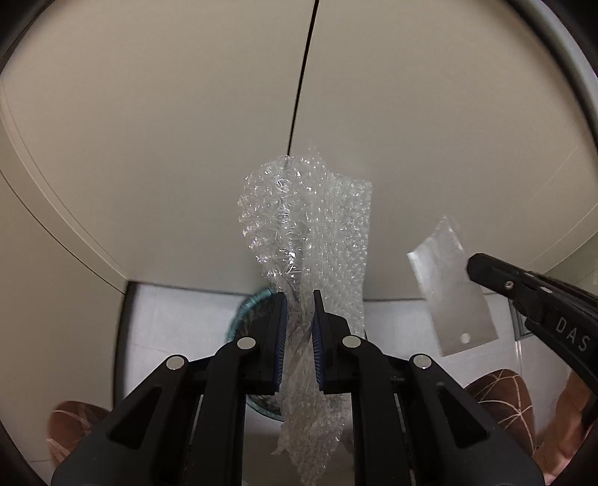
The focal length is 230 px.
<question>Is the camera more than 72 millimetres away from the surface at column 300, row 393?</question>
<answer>Yes.</answer>
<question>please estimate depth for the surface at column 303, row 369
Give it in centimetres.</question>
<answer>12.3 centimetres.</answer>
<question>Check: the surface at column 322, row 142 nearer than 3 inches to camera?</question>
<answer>No.</answer>
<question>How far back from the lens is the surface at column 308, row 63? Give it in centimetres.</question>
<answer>12.7 centimetres.</answer>
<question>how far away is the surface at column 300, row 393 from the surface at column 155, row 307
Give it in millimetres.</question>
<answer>685 millimetres.</answer>
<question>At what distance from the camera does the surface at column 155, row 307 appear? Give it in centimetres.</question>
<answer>61.7 centimetres.</answer>
